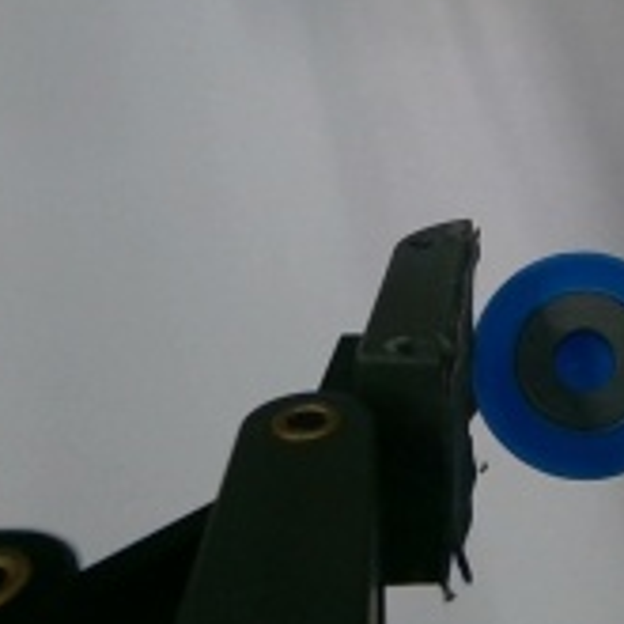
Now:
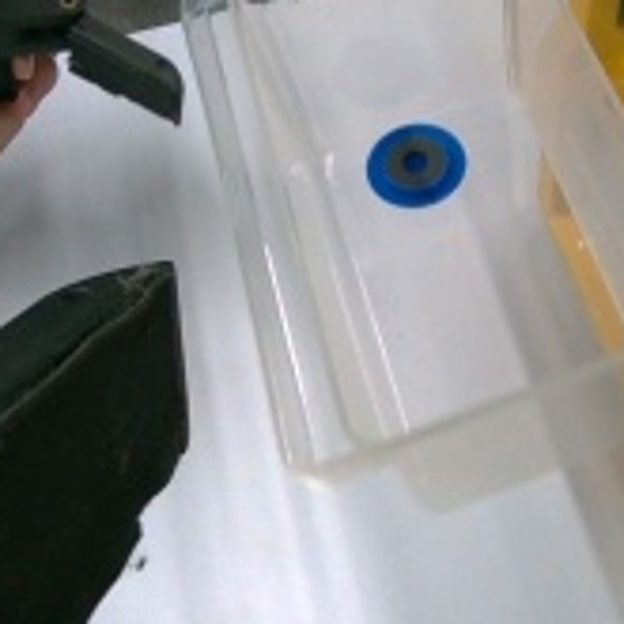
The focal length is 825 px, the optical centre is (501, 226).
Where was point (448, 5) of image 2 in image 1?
out of view
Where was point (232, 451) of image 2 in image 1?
out of view
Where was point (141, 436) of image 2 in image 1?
on the gripper
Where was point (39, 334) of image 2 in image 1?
on the gripper
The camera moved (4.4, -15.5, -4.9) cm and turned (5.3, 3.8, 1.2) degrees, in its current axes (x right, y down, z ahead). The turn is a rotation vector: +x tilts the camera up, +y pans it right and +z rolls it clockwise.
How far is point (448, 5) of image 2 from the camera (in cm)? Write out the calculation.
In image 1: out of view, so can't triangulate
Estimated depth: about 22.0 cm
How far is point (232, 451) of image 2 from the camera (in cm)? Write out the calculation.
In image 1: out of view, so can't triangulate
Estimated depth: about 32.6 cm
